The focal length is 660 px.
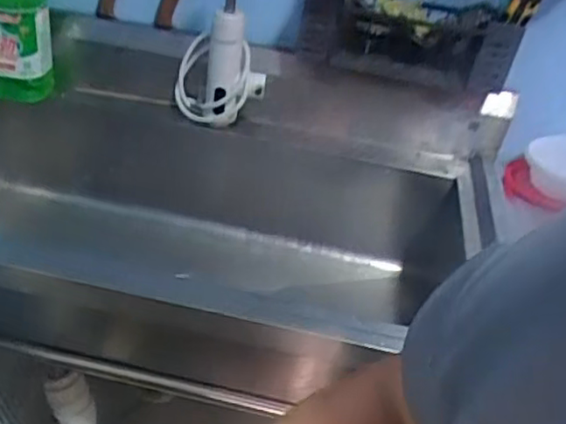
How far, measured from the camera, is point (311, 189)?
1.258m

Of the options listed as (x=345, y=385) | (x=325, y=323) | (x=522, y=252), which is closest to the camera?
(x=345, y=385)

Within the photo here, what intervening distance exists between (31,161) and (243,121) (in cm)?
42.2

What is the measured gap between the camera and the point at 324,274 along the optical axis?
1264 mm

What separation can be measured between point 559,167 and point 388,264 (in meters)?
0.334

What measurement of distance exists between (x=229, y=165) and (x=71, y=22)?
382 millimetres

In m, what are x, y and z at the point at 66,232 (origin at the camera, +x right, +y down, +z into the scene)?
(-0.441, 0.043, 1.308)

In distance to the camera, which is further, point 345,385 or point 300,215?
point 300,215

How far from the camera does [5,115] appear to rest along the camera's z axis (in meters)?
1.193

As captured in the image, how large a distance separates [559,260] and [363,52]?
18.86 inches

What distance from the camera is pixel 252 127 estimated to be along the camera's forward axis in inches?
48.16

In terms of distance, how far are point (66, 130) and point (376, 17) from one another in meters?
0.580

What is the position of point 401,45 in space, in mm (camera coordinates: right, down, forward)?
(183, -257, 1102)

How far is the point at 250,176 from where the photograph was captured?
1264 millimetres

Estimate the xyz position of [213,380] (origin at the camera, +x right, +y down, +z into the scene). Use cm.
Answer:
(-10.6, 26.0, 98.2)

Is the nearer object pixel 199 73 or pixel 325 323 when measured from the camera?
pixel 325 323

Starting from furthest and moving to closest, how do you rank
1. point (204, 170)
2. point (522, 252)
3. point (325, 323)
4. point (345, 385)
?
point (204, 170) > point (522, 252) > point (325, 323) > point (345, 385)

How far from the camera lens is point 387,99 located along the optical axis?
116.4 centimetres

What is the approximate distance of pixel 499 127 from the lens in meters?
1.192

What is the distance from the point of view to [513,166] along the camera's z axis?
1.186 m

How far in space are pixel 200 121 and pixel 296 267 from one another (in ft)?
1.070

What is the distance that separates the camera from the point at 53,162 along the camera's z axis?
126.5cm
